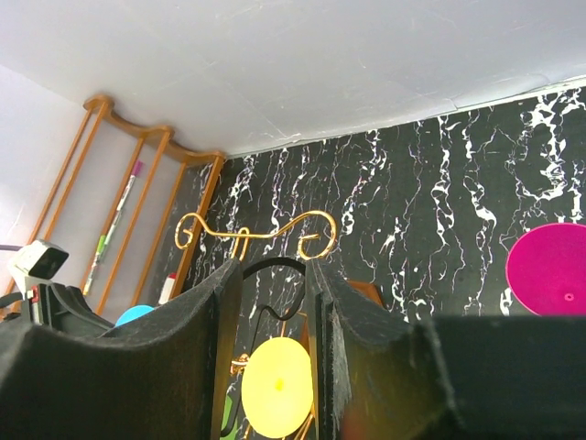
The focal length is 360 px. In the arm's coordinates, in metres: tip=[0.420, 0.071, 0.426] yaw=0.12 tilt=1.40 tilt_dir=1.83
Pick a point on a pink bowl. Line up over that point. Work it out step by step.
Pink bowl: at (546, 261)
Spot straight below the gripper: (487, 354)
Error right in the image ≈ 0.091 m
Error up in the image ≈ 0.059 m
Image right, in the arm's axes = (cos(yaw), sin(yaw)) = (cos(0.12), sin(0.12)) = (0.993, 0.120)
Image up, in the arm's axes = (-sin(yaw), cos(yaw)) = (-0.120, 0.993)
Move = error right × image right + error up × image up = 0.091 × (0.993, 0.120) + 0.059 × (-0.120, 0.993) = (0.083, 0.070) m
New position = tip + move = (0.420, 0.071) + (0.083, 0.070) = (0.503, 0.141) m
Distance to move = √(0.083² + 0.070²) = 0.109 m
Lined up to begin with (within 0.02 m)? 0.109 ≥ 0.02, so no
